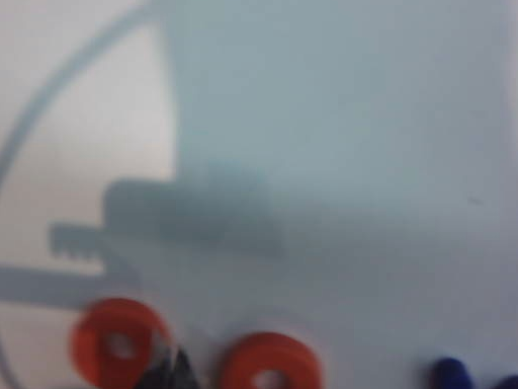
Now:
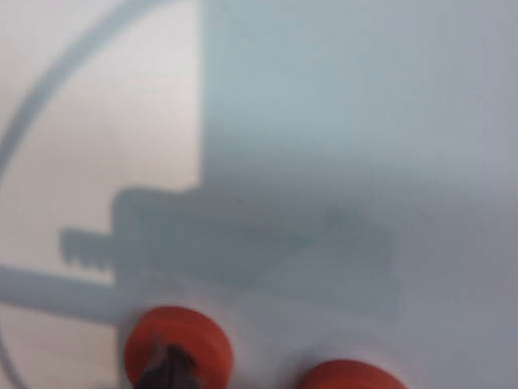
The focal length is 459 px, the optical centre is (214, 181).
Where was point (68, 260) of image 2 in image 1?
[56, 253]
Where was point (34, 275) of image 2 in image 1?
[22, 270]
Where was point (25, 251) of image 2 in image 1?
[14, 248]
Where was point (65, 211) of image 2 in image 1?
[54, 207]
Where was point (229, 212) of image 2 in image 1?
[203, 201]
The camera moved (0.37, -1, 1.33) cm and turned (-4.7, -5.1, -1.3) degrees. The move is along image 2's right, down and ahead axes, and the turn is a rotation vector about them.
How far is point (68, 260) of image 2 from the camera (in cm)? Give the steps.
Same point in image 1: (56, 253)
Lens distortion: small
Without the rotation = (56, 253) rotated by (4.7, 5.1, 1.3) degrees = (101, 210)
Shift in y = 210 − 260 = -50 px
Pixels from centre = 210 − 181 = 29 px
Depth = (focal length × move down − pixels from centre × move ahead) ÷ shift = (459 × (-1) − 29 × 1.33) ÷ (-50) = (-459 − 38.57) ÷ (-50) = -497.57 ÷ (-50) = 10.0 cm
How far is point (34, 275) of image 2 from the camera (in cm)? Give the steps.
Same point in image 1: (22, 270)
Lens distortion: small
Without the rotation = (22, 270) rotated by (4.7, 5.1, 1.3) degrees = (69, 226)
Shift in y = 226 − 275 = -49 px
Pixels from centre = 226 − 181 = 45 px
Depth = (focal length × move down − pixels from centre × move ahead) ÷ shift = (459 × (-1) − 45 × 1.33) ÷ (-49) = (-459 − 59.85) ÷ (-49) = -518.85 ÷ (-49) = 10.6 cm
